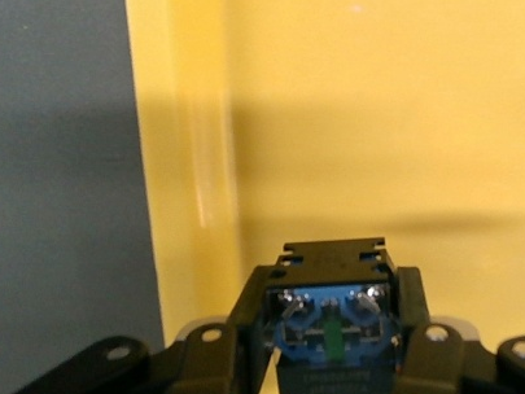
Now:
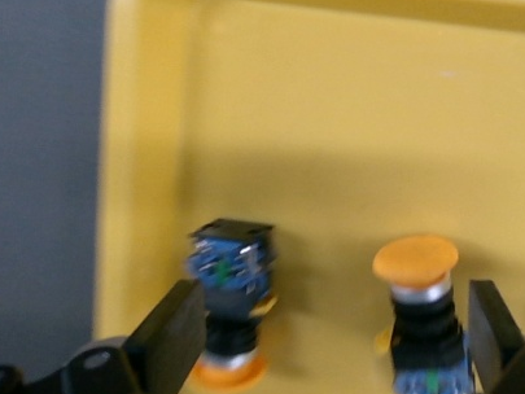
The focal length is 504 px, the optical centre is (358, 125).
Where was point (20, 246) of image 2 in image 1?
[16, 279]
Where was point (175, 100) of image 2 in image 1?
[216, 59]
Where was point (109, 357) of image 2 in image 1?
on the gripper
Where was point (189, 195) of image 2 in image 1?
[247, 178]
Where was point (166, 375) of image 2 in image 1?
on the gripper
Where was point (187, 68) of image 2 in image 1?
[225, 13]
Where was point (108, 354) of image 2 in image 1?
on the gripper
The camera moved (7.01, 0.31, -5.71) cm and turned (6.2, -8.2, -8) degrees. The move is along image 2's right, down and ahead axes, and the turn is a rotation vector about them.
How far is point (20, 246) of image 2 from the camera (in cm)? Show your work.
Match in image 1: (16, 279)
Lens distortion: too large to triangulate
Estimated depth ~ 30.1 cm
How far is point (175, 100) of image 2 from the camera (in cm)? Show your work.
Match in image 1: (216, 59)
Lens distortion: small
With the camera's turn undone = (216, 59) rotated by (-6.2, 8.2, 8) degrees = (299, 101)
Shift in x = 299 - 175 = 124 px
Pixels from centre = 299 - 358 = -59 px
Depth = (focal length * move right - pixels from centre * move ahead) / shift = (504 * 7.01 - (-59) * (-5.71)) / 124 = (3533.04 - 336.89) / 124 = 3196.15 / 124 = 25.8 cm
